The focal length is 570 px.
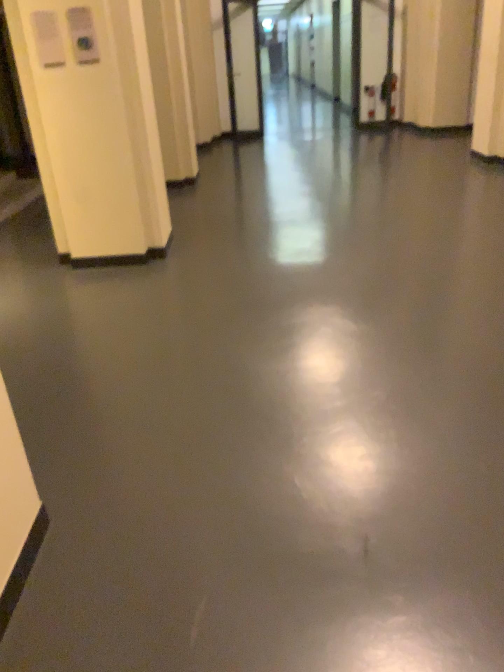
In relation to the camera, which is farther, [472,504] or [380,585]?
[472,504]

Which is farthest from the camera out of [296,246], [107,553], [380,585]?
[296,246]

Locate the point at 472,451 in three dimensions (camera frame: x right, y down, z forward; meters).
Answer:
(0.83, 0.46, 2.11)

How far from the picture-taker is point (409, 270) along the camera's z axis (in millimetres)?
3840

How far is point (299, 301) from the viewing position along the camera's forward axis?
3488mm

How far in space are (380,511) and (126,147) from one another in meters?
3.12

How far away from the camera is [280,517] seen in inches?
73.8

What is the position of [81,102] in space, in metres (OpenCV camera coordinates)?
(-1.13, -1.51, 3.78)

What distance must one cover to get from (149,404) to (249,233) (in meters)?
2.56

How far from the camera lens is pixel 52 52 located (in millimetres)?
3627

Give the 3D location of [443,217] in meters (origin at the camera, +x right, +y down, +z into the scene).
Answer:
(1.63, -0.94, 4.79)

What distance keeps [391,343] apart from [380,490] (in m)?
1.11

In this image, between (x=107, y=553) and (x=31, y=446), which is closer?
(x=107, y=553)

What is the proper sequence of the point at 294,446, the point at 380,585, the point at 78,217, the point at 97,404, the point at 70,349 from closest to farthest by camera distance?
the point at 380,585
the point at 294,446
the point at 97,404
the point at 70,349
the point at 78,217

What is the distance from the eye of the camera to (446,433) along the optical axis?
87.6 inches

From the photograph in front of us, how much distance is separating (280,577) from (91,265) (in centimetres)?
324

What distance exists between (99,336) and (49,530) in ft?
4.86

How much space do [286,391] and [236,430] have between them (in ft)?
1.16

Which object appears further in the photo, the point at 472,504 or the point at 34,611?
the point at 472,504

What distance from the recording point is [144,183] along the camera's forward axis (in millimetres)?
4160

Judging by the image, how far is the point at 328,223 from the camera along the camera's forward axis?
490 centimetres

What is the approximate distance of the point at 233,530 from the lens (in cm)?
184

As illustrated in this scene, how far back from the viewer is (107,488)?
2.06m
